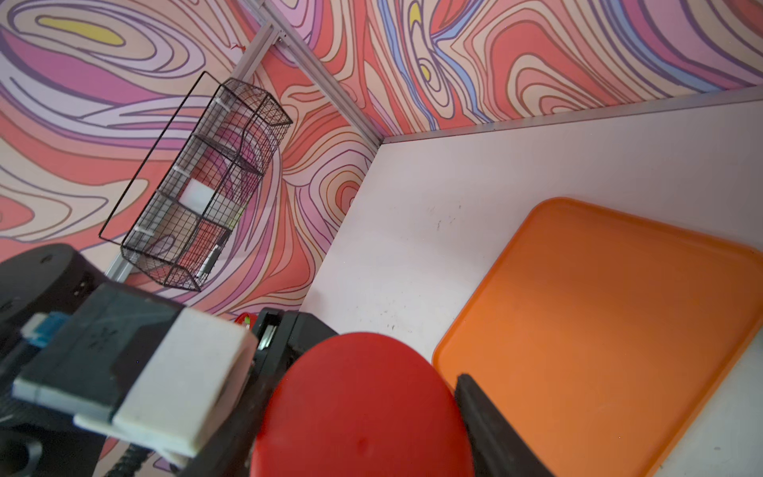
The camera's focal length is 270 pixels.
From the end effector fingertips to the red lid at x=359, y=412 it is 1.8 centimetres.
